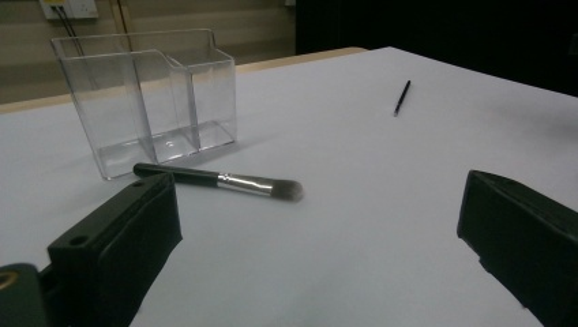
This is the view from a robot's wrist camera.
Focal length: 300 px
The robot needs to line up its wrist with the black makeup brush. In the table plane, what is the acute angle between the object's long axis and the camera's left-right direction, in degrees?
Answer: 8
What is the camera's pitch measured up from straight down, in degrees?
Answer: 55
